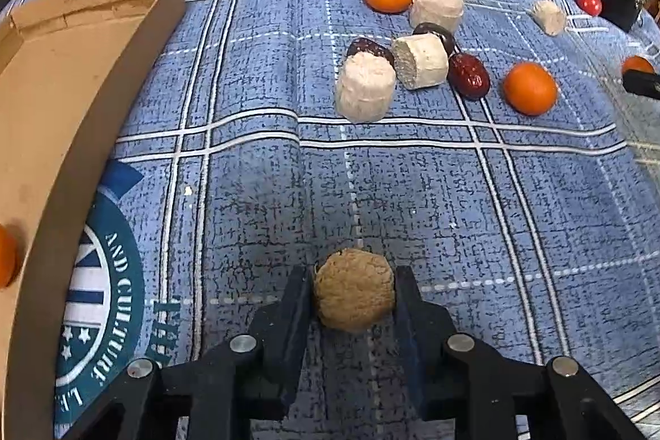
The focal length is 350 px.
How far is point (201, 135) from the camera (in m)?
0.159
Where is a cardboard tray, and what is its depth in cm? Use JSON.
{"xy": [88, 121], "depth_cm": 12.0}
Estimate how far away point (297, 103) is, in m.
0.174
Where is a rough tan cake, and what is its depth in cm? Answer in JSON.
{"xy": [353, 295], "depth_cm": 11.0}
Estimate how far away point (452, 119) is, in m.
0.179
